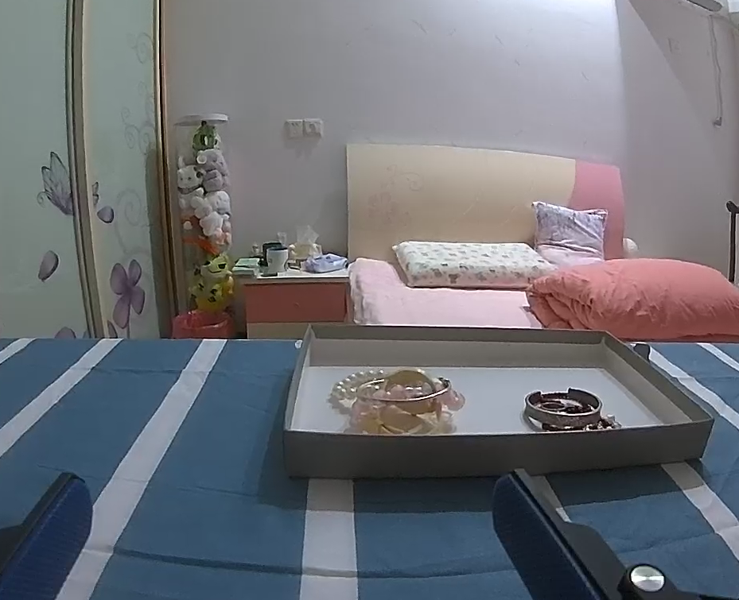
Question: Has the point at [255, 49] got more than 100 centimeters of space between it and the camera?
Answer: yes

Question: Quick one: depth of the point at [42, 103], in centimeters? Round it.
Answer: 112 centimeters

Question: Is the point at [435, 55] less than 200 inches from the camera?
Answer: yes

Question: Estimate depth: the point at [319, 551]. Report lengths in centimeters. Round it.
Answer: 23 centimeters

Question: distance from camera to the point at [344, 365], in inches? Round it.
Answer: 19 inches

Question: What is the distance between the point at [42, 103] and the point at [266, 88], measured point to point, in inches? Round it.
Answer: 48 inches

